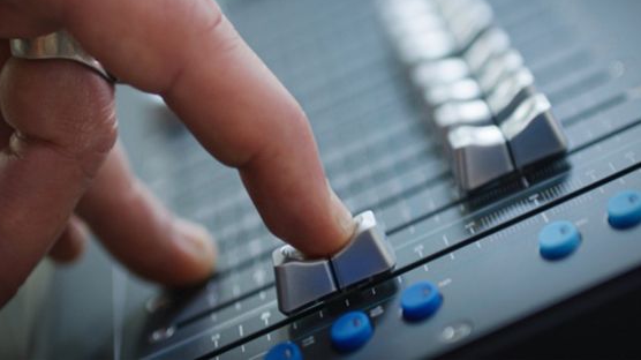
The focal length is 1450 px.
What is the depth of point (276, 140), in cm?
27.1
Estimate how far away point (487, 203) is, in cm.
28.2
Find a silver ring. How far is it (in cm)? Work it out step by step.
Position in the image: (57, 51)
Edge pixels: (10, 39), (117, 79)
Size in pixels = √((117 - 10)² + (79 - 39)²) = 114 px
Actual size ≈ 2.1 cm
Distance = focal length × actual size / size in pixels = 1450 × 2.1 / 114 = 26.7 cm
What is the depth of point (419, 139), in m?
0.32
